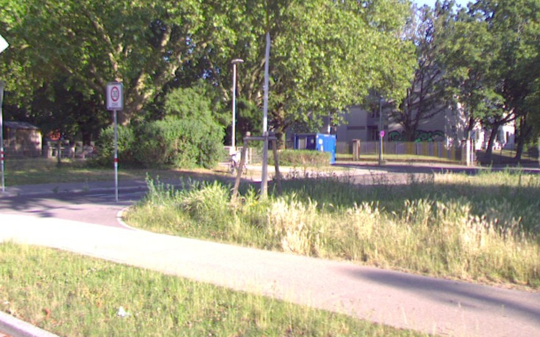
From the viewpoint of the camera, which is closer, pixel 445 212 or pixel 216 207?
pixel 445 212

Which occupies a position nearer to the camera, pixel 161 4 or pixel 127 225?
pixel 127 225

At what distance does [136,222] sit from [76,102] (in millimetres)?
45044

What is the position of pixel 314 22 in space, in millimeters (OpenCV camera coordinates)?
(2193, -6852, 29276)

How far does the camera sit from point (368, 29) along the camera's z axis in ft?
119

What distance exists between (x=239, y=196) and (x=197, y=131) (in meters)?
20.1

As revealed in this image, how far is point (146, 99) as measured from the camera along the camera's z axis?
3391cm

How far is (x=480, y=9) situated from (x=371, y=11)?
2288 centimetres

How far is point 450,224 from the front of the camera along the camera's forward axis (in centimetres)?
762

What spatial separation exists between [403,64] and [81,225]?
41154mm

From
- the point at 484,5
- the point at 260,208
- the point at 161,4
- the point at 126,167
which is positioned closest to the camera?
the point at 260,208

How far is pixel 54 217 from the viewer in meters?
11.3

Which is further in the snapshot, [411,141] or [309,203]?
[411,141]

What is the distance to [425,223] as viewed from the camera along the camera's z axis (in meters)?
7.82

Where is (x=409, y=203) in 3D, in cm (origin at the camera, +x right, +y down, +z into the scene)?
(209, 50, 905)

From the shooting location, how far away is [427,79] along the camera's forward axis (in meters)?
63.7

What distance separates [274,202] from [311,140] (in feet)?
146

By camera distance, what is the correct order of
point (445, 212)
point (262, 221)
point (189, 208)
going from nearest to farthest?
point (445, 212), point (262, 221), point (189, 208)

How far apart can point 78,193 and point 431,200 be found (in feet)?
37.7

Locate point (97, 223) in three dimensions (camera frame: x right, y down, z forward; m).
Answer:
(-2.75, 0.86, 10.13)

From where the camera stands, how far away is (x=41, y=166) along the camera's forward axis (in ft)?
87.3

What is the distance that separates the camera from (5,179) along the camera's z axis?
22.5m

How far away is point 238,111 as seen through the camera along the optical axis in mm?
42488
